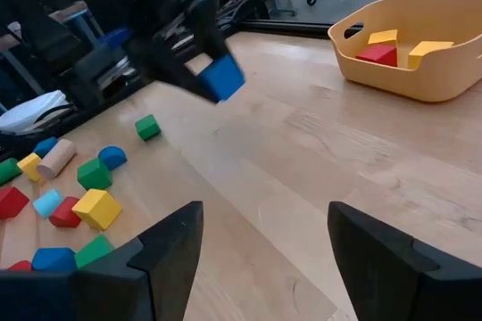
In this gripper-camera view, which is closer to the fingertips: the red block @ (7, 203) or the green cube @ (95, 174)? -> green cube
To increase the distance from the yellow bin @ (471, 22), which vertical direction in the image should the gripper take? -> down
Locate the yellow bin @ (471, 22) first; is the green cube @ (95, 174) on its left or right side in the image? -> left
